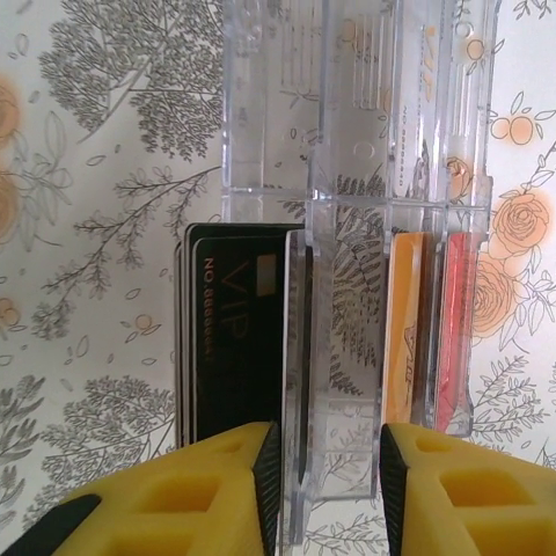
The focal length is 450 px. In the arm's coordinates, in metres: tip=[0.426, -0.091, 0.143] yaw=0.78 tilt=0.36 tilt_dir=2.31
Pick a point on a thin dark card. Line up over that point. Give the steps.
Thin dark card: at (240, 271)
Going straight down, the gripper lands at: (325, 325)
Offset right in the image: about -0.021 m
Offset up in the image: about 0.035 m
Image right, in the arm's axes = (cos(yaw), sin(yaw)) = (cos(0.78), sin(0.78)) = (0.711, 0.703)
Image up, in the arm's axes = (-sin(yaw), cos(yaw)) = (-0.703, 0.711)
Move = offset right * image right + offset up * image up = -0.021 * (0.711, 0.703) + 0.035 * (-0.703, 0.711) = (-0.040, 0.010) m
Target = tip + move = (0.426, -0.091) + (-0.040, 0.010) = (0.386, -0.081) m
Distance to move = sqrt((-0.040)^2 + 0.010^2) = 0.041 m
Lined up before moving (within 0.02 m)? 0.041 >= 0.02, so no
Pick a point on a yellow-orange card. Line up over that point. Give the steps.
Yellow-orange card: at (394, 388)
Going straight down, the gripper lands at: (325, 325)
Offset right in the image: about 0.023 m
Offset up in the image: about -0.010 m
Image right, in the arm's axes = (cos(yaw), sin(yaw)) = (cos(0.78), sin(0.78)) = (0.711, 0.703)
Image up, in the arm's axes = (-sin(yaw), cos(yaw)) = (-0.703, 0.711)
Move = offset right * image right + offset up * image up = 0.023 * (0.711, 0.703) + (-0.010) * (-0.703, 0.711) = (0.023, 0.009) m
Target = tip + move = (0.426, -0.091) + (0.023, 0.009) = (0.449, -0.082) m
Distance to move = sqrt(0.023^2 + 0.009^2) = 0.025 m
Lined up before moving (within 0.02 m)? 0.025 >= 0.02, so no
